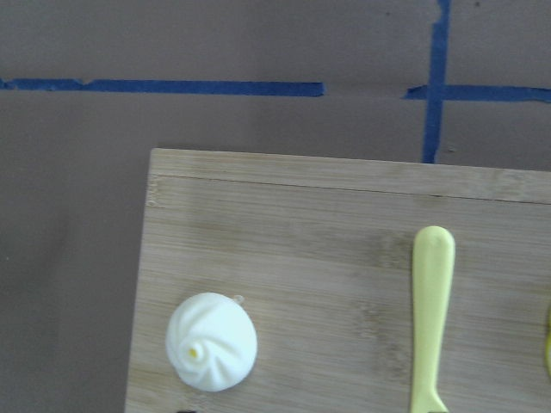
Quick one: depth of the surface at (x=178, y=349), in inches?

9.3in

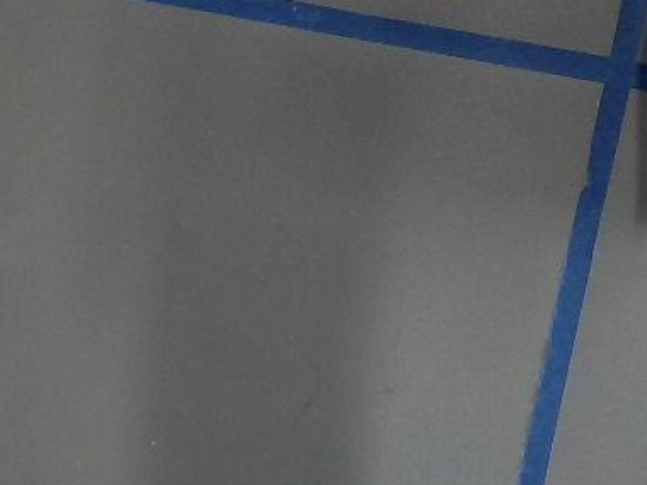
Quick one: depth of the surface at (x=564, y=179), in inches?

11.6in

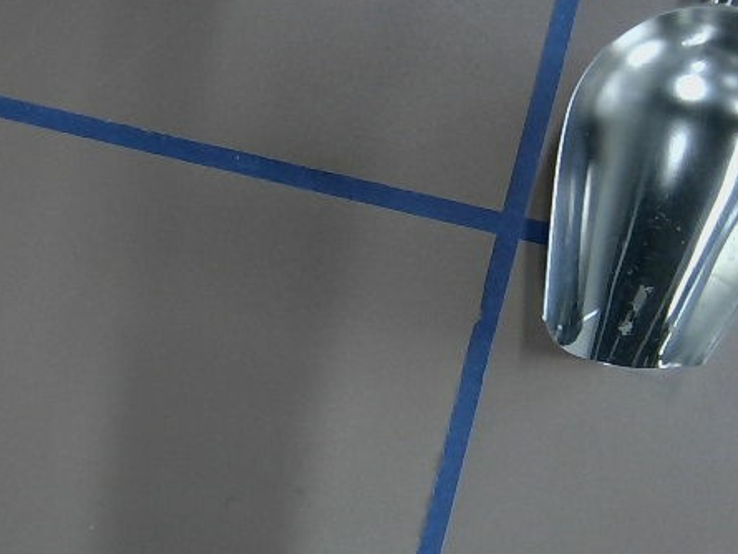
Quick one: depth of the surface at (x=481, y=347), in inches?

13.5in

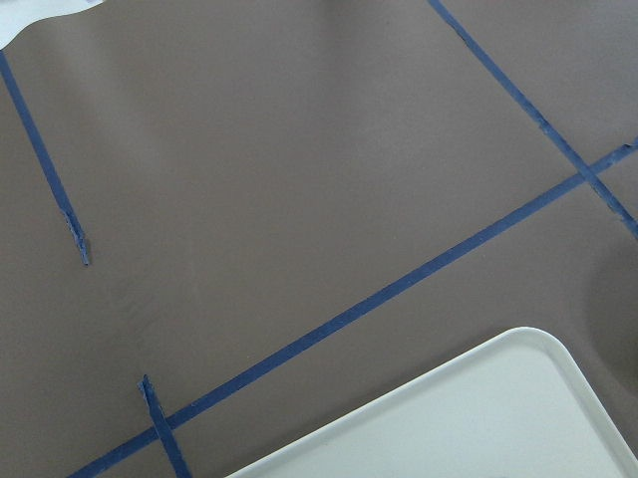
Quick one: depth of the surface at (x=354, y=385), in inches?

13.7in

